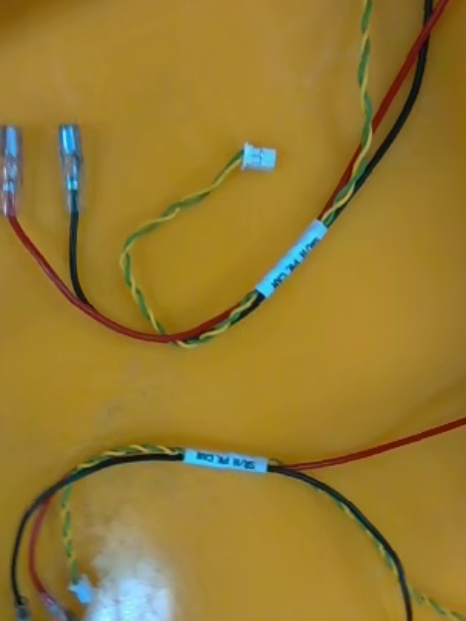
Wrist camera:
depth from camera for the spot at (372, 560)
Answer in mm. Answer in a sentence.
From the lens, the spot at (372, 560) is about 194 mm away.
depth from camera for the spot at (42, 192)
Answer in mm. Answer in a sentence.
From the lens, the spot at (42, 192) is about 157 mm away.
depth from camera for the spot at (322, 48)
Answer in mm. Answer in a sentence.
From the lens, the spot at (322, 48) is about 153 mm away.
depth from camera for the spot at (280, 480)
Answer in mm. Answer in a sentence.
From the lens, the spot at (280, 480) is about 184 mm away.
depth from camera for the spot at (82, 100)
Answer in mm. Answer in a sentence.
From the lens, the spot at (82, 100) is about 152 mm away.
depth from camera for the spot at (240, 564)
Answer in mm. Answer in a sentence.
From the lens, the spot at (240, 564) is about 192 mm away.
